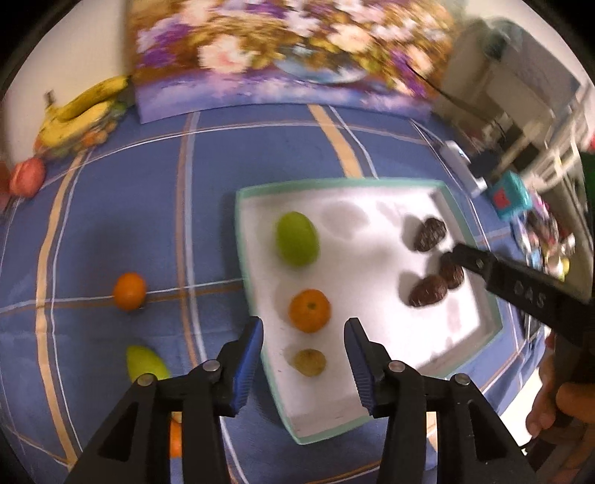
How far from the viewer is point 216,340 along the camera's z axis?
0.593ft

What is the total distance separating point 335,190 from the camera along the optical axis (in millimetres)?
247

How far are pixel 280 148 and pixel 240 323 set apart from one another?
8.60 inches

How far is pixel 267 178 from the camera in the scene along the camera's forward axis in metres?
0.249

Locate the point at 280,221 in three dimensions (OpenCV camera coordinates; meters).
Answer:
(-0.017, -0.035, 0.197)

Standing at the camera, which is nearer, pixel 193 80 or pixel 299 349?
pixel 299 349

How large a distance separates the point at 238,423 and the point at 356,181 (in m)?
0.273

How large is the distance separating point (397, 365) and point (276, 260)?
0.159 meters

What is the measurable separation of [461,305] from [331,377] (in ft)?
0.639

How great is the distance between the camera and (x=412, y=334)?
213 mm

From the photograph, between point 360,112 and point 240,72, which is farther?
point 360,112

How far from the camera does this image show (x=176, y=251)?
0.202 metres

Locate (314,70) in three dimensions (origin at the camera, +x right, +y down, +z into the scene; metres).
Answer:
(0.022, -0.317, 0.280)

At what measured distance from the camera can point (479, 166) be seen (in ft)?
0.992

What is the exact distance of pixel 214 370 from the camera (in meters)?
0.072

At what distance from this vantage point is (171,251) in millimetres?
201

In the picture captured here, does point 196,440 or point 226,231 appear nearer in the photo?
point 196,440

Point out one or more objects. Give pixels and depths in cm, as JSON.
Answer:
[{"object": "green fruit", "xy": [296, 238], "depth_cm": 19.0}, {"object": "green-yellow fruit", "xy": [147, 363], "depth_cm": 13.6}, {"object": "small yellow-brown fruit", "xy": [309, 362], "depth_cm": 17.0}, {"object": "white tray", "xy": [461, 220], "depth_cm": 26.4}, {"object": "orange", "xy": [309, 310], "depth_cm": 17.5}]
